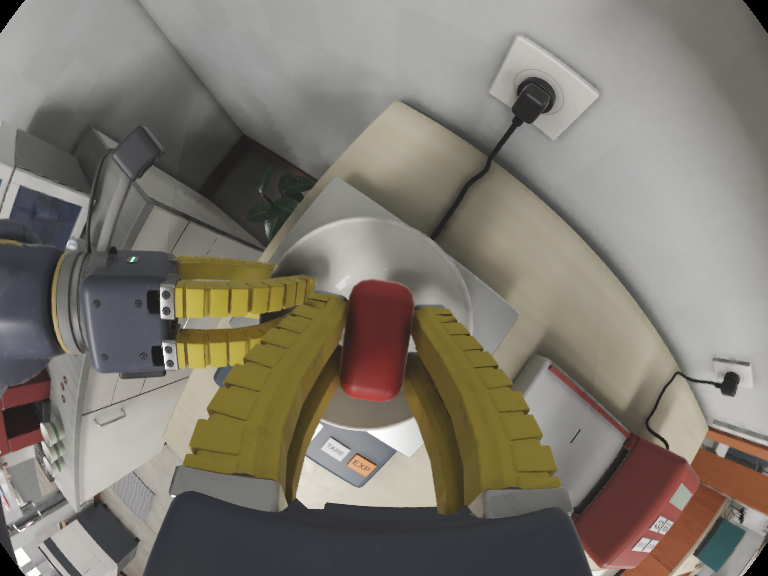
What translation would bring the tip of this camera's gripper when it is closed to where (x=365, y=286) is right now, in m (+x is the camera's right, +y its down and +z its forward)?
(-0.004, -0.028, -0.018)

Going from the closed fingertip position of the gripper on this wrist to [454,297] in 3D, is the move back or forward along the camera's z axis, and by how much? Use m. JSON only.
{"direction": "forward", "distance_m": 0.054}

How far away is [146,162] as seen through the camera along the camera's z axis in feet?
0.321

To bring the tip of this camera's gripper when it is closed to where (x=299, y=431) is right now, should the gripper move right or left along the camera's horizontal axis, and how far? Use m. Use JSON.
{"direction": "left", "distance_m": 0.028}

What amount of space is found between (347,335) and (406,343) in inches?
1.09

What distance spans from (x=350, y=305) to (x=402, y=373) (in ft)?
0.133

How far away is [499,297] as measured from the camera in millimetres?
251

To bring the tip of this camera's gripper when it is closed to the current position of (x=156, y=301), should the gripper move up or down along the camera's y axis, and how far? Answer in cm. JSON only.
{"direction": "up", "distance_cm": 2.0}

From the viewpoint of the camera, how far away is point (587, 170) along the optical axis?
224 mm

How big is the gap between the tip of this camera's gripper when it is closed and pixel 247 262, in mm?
132

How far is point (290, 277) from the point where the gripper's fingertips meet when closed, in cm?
8.1

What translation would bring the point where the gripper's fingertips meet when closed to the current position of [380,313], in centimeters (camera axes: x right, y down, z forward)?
(0.3, -1.6, -2.1)

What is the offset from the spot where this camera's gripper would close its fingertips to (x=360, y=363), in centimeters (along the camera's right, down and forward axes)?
(-0.6, 0.7, -2.2)

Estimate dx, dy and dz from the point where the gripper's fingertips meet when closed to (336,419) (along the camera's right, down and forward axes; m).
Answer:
(-0.030, 0.067, 0.038)

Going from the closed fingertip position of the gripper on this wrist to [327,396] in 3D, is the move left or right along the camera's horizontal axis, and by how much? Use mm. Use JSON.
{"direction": "left", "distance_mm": 22}

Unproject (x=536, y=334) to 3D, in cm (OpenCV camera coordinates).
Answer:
(18.5, 5.6, 29.9)

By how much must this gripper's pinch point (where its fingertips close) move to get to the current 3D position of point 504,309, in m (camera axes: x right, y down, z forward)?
(0.121, -0.007, 0.106)

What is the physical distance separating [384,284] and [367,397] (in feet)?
0.177

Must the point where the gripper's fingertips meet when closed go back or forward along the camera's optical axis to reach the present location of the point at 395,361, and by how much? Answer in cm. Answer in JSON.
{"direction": "back", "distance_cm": 2.1}

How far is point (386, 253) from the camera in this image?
221 millimetres
